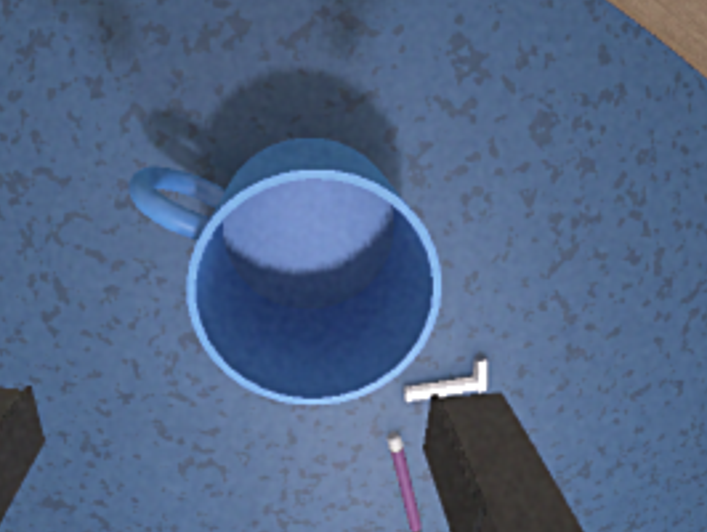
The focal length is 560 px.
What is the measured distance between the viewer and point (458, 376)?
1.045ft

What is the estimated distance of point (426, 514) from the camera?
1.168ft

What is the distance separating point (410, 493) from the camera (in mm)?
337

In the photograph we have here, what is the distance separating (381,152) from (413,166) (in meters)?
0.02

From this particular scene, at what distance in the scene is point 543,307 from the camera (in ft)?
1.01

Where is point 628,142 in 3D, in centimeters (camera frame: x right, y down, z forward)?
(15.4, -6.6, 28.1)

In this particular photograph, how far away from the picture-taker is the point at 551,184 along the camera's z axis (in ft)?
0.93

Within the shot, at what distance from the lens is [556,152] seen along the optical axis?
0.915 ft

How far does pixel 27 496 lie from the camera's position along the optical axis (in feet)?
1.07

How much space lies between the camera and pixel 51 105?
0.798 ft

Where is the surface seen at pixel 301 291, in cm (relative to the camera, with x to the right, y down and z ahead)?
(-2.7, 1.3, 28.6)

